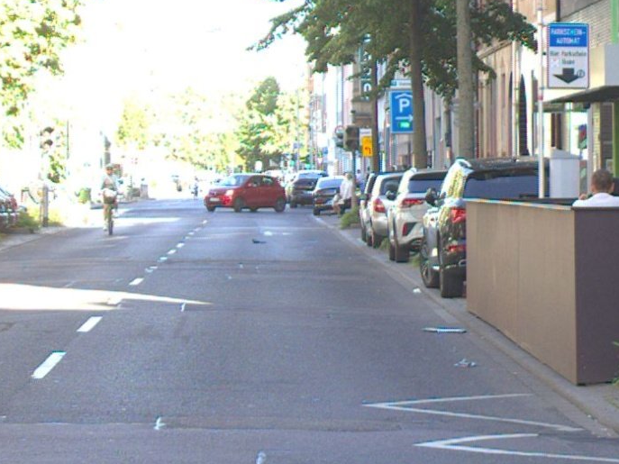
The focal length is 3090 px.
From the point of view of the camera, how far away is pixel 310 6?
6130cm

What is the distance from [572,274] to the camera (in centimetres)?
2435

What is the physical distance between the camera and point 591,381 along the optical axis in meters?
22.6

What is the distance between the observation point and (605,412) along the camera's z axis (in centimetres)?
2066

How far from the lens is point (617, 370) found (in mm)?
21857

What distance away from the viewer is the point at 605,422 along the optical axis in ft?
66.9

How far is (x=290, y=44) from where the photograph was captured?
58.9 meters

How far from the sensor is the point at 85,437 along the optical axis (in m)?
18.7
